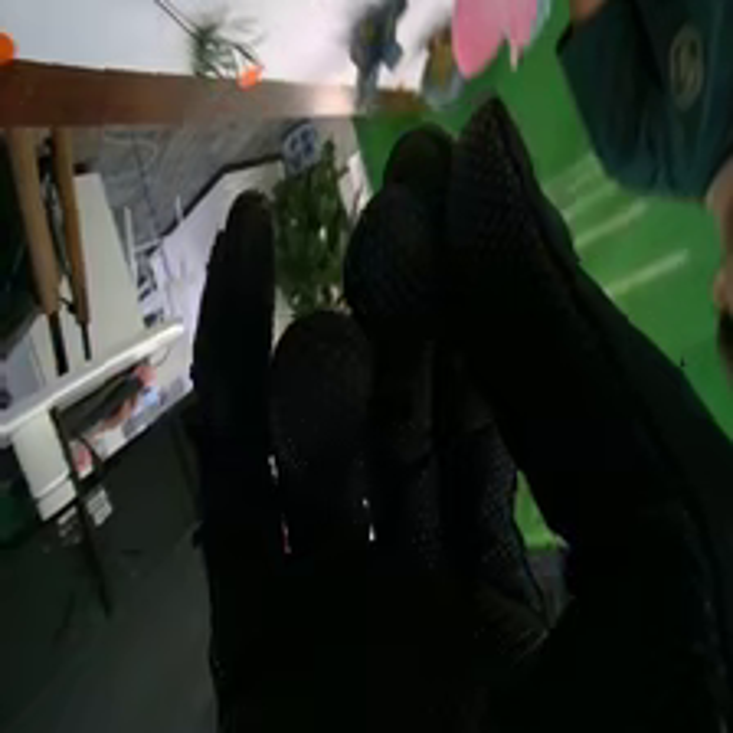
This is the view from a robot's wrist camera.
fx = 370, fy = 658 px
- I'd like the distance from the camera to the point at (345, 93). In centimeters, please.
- The point at (345, 93) sits about 26.9 cm away.
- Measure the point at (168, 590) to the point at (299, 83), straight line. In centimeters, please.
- 64.5 cm or so.
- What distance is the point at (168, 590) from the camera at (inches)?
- 26.6 in.
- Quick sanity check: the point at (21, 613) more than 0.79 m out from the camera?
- No.
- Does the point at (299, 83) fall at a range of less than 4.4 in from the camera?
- No.
